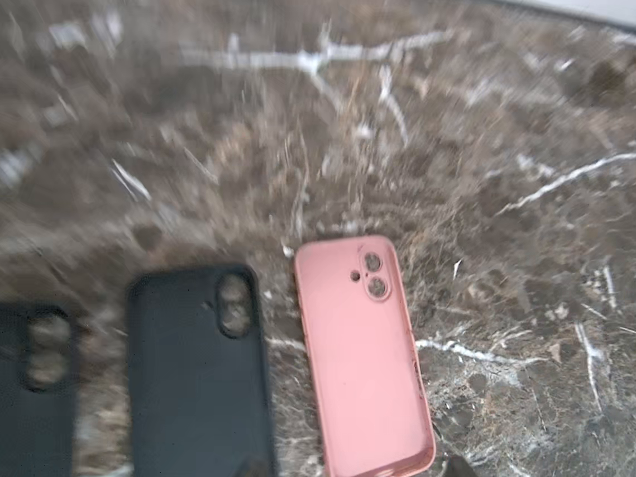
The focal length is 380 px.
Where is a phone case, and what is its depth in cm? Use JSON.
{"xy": [358, 330], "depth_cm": 25.8}
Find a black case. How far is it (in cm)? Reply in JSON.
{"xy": [198, 374], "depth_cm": 21.6}
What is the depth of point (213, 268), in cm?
23.2
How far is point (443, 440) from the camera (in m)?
0.261
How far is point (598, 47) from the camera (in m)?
0.455
